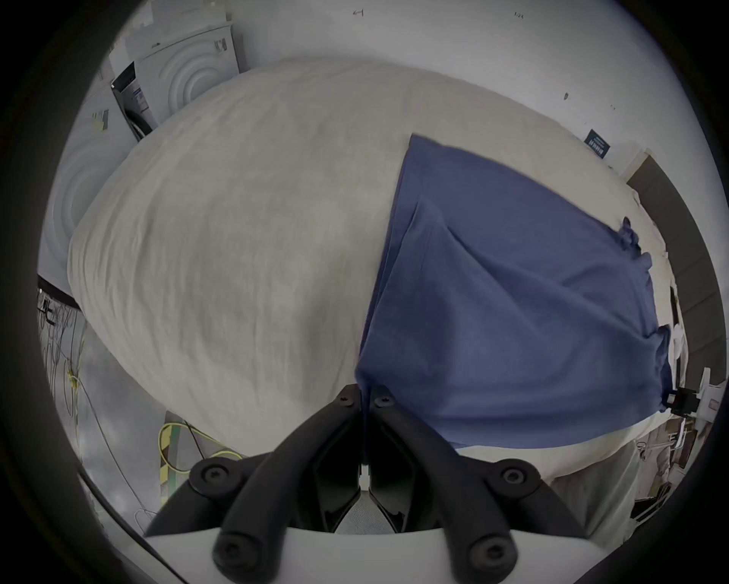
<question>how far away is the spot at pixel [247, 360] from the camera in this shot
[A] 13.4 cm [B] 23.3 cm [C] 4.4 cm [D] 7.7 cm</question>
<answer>A</answer>
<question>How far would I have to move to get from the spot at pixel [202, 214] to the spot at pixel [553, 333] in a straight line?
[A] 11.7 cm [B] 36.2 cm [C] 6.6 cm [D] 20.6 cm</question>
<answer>B</answer>
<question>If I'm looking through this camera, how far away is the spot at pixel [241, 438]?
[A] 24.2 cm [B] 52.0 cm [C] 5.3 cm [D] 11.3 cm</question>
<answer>D</answer>
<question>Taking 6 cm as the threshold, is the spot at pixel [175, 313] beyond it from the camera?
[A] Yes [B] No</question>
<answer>A</answer>
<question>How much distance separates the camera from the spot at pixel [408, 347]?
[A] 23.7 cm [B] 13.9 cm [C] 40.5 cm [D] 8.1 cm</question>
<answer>B</answer>
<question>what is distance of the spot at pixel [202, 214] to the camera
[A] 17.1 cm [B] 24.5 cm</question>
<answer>A</answer>
